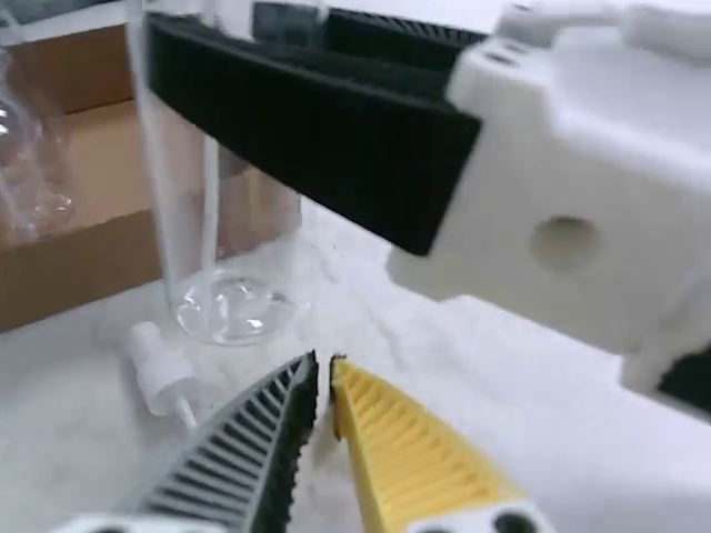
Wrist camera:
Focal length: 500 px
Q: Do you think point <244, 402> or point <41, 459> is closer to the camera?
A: Point <244, 402>.
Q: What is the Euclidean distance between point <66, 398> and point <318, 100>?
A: About 7.9 inches.
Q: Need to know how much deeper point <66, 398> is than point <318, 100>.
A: About 5.4 inches.
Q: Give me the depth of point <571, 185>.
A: About 2.9 inches.
